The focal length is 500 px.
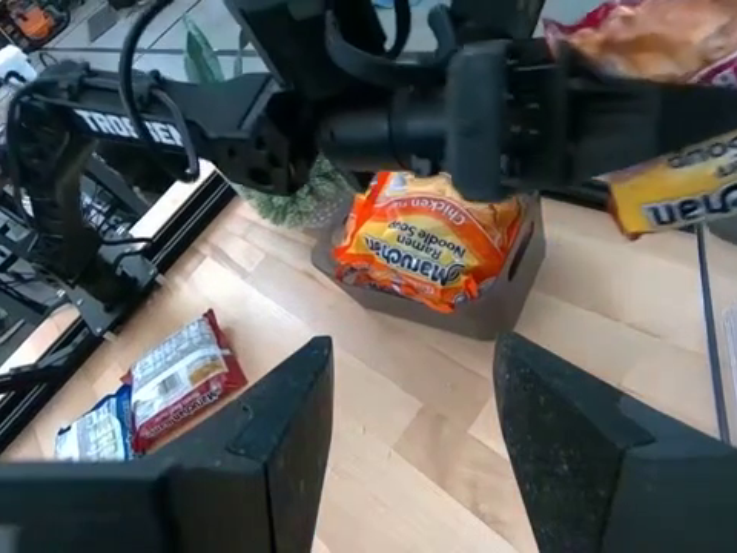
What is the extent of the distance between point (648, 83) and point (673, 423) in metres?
0.173

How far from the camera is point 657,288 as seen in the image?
15.79 inches

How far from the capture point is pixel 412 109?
0.253 metres

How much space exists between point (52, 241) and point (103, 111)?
0.320m

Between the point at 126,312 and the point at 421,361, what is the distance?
480mm

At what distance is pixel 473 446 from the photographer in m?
0.397

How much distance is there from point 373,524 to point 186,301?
426mm

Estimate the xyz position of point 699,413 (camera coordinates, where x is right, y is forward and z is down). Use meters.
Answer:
(0.226, 0.339, 0.094)

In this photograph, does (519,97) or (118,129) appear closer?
(519,97)

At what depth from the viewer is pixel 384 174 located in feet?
1.430

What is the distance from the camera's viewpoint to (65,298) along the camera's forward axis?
830 millimetres

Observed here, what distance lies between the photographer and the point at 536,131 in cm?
20.5

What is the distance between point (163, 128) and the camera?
1.106ft

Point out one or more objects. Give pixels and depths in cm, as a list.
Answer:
- small bin (498,307): 41.1 cm

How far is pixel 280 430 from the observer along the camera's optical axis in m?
0.065

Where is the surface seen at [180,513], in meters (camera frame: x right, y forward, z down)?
(-0.014, 0.037, 0.018)

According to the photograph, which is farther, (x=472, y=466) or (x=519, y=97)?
(x=472, y=466)

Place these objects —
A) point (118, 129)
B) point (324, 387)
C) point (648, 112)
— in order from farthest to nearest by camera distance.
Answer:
point (118, 129) > point (648, 112) > point (324, 387)
